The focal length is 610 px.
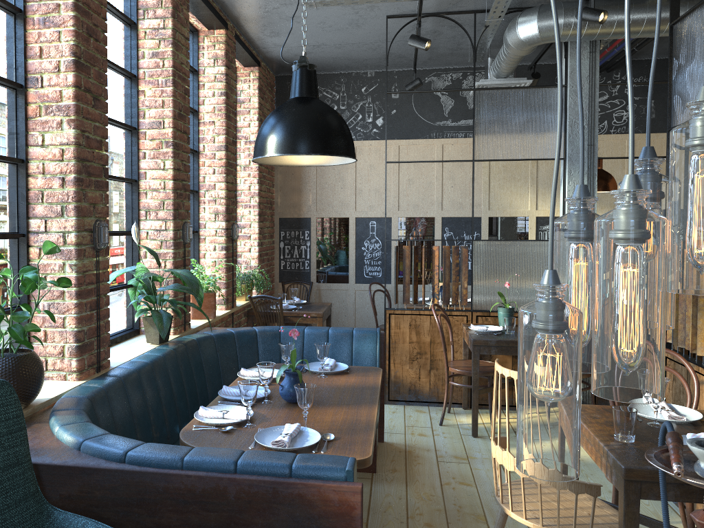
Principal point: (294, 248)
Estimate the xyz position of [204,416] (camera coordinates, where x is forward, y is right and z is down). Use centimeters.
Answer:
(275, -41, 77)

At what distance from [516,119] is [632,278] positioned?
468 cm

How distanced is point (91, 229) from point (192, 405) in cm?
130

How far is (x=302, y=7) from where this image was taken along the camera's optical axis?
493 centimetres

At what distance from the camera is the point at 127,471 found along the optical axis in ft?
6.11

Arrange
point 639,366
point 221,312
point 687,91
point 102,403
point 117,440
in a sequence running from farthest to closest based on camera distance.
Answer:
point 221,312 → point 687,91 → point 102,403 → point 117,440 → point 639,366

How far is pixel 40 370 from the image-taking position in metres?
2.39

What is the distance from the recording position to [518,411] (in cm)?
81

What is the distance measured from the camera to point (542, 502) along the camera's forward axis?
2399 millimetres

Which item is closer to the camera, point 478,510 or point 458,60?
point 478,510

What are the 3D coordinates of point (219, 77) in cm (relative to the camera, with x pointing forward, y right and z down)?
(514, -64, -145)

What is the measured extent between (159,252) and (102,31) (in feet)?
4.87

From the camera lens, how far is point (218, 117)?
16.9 ft

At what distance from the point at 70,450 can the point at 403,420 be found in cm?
329

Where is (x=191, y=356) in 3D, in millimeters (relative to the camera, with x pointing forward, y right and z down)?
(3757, -637, 670)

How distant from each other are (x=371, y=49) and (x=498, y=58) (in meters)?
1.31

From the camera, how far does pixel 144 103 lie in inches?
157

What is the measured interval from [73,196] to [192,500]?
1.55 metres

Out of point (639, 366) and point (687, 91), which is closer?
point (639, 366)

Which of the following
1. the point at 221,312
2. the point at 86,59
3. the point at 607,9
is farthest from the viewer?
the point at 221,312

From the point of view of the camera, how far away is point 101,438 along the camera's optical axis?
204 cm

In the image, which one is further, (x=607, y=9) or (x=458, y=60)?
(x=458, y=60)

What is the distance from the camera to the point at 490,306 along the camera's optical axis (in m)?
5.09
